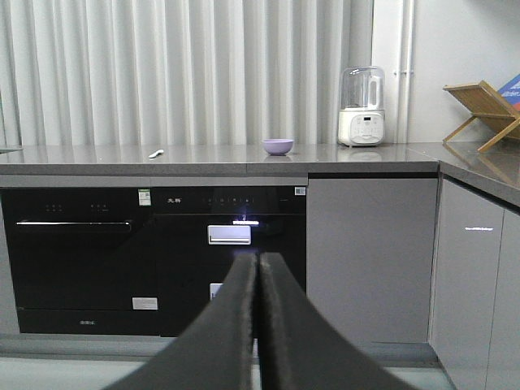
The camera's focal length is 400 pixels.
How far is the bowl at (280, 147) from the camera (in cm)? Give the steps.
Real size ≈ 11.4 cm
Opposite edges: (263, 147), (292, 147)
Size in pixels = 292 − 263 = 29 px
Depth = focal length × real size / size in pixels = 400 × 11.4 / 29 = 157.2 cm
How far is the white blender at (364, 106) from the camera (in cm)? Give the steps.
Real size ≈ 21.3 cm
Opposite edges: (340, 106), (383, 106)
Size in pixels = 383 − 340 = 43 px
Depth = focal length × real size / size in pixels = 400 × 21.3 / 43 = 198.1 cm
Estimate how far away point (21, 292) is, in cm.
162.6
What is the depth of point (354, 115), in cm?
181.0
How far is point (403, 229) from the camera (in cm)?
148.1
